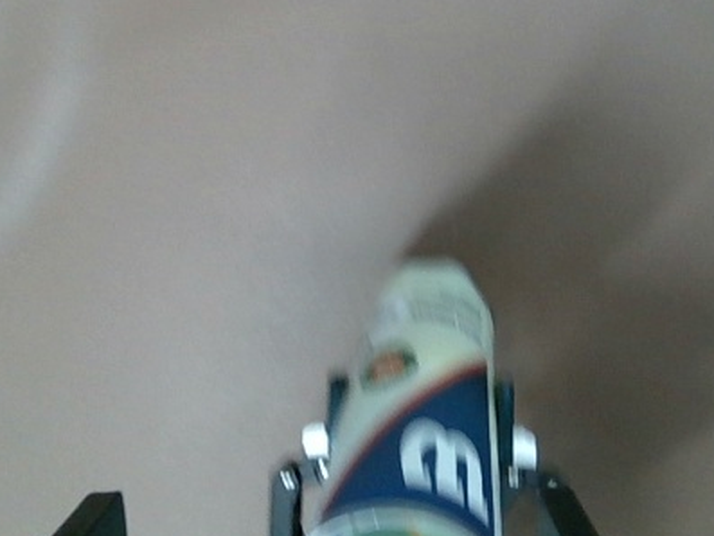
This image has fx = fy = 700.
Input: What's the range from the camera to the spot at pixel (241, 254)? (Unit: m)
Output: about 0.441 m
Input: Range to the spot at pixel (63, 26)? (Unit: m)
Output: about 0.400 m
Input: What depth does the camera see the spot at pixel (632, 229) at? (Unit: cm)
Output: about 38.4 cm
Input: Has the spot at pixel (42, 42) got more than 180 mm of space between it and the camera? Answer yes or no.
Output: yes
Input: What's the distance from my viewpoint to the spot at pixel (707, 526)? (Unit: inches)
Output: about 18.0 in
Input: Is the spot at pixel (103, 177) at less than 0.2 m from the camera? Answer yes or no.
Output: no
